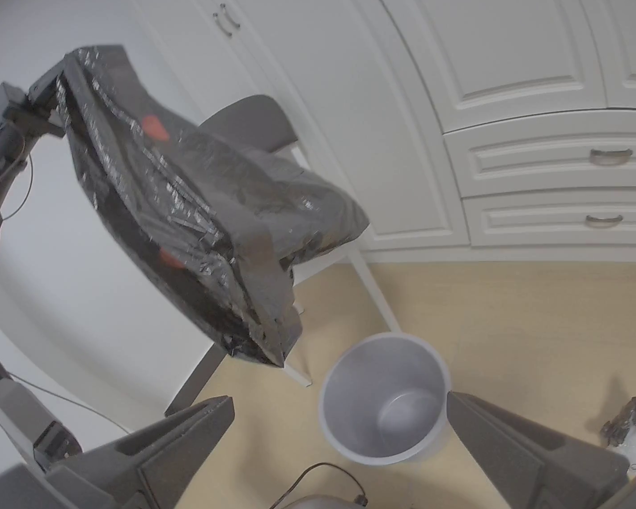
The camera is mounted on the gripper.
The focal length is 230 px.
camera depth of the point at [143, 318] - 83 cm
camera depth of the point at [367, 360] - 43 cm
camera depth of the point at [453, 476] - 29 cm
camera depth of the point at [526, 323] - 45 cm
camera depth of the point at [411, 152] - 58 cm
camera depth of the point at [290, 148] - 72 cm
